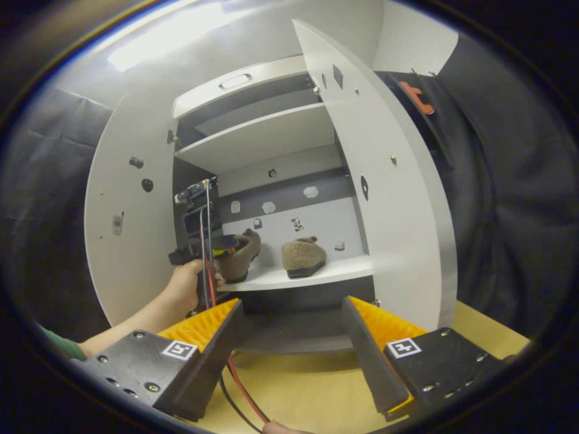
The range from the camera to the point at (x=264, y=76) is 46.5 cm.
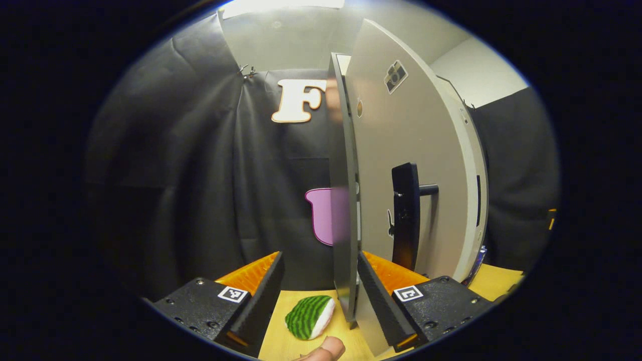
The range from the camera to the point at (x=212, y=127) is 44.0 cm.
